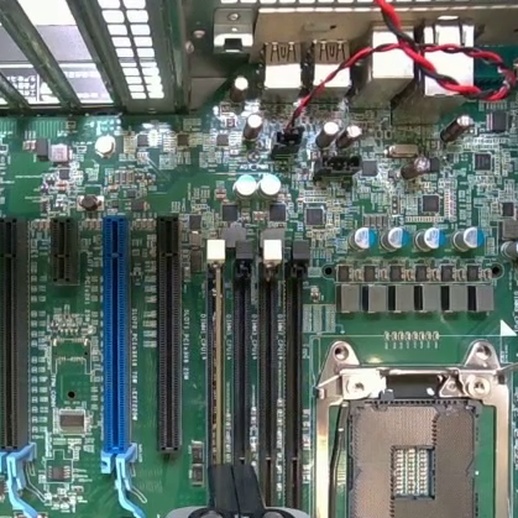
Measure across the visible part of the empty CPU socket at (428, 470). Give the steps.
Real size ~ 4.9 cm
Edge pixels: (352, 469), (473, 472)
Apparent size = sqrt((473 - 352)**2 + (472 - 469)**2) = 121 px
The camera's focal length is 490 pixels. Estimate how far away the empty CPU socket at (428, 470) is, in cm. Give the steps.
Distance = focal length * real size / apparent size = 490 * 4.9 / 121 = 19.8 cm
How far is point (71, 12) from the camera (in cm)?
12.6
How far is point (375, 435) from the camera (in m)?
0.193
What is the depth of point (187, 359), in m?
0.196
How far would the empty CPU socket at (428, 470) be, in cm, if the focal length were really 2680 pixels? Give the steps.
Distance = focal length * real size / apparent size = 2680 * 4.9 / 121 = 108.5 cm
